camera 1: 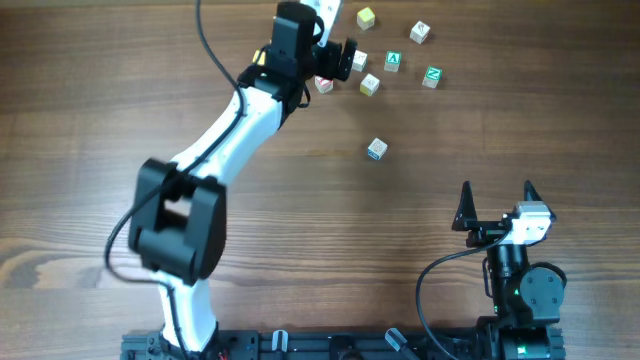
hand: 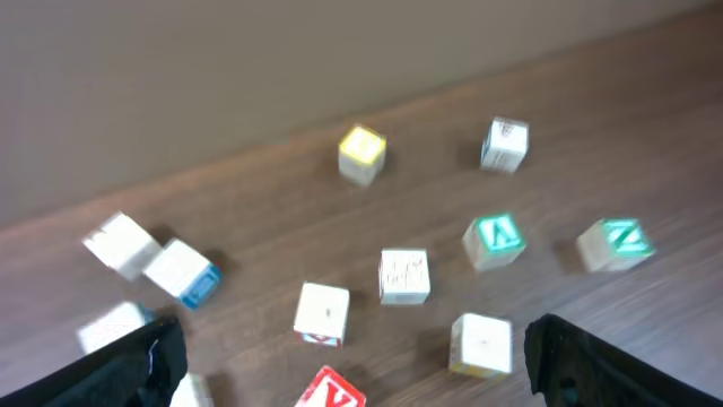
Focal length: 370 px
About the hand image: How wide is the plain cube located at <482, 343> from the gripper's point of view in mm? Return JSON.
{"answer_mm": 38}
